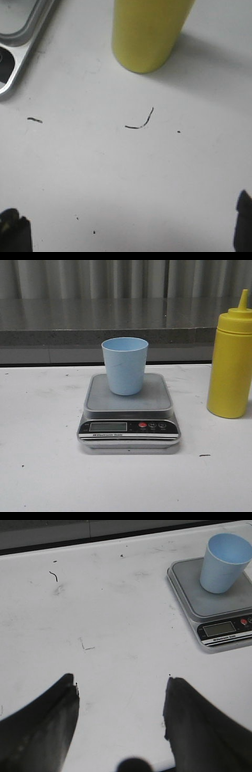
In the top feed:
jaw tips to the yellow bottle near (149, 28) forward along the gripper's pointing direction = 164 mm
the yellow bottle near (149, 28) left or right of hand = right
